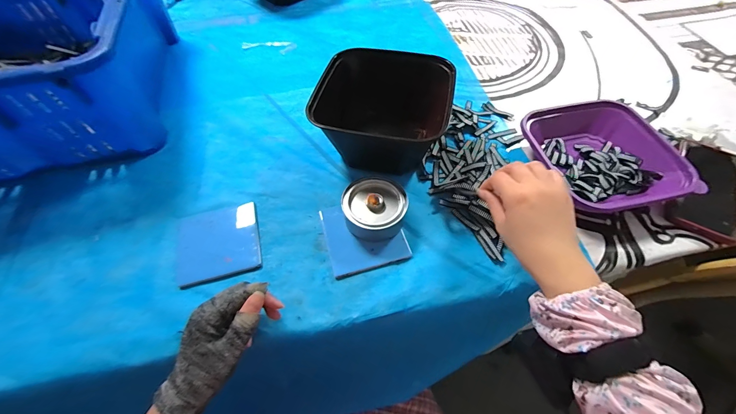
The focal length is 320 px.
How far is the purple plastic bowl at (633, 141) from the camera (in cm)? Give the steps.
Edges: (521, 121), (707, 189)
Physical size ≈ 29.4 cm
Size in pixels = √((707 − 521)² + (189 − 121)²) = 198 px
Depth = focal length × physical size ÷ size in pixels = 320 × 29.4 ÷ 198 = 47.5 cm
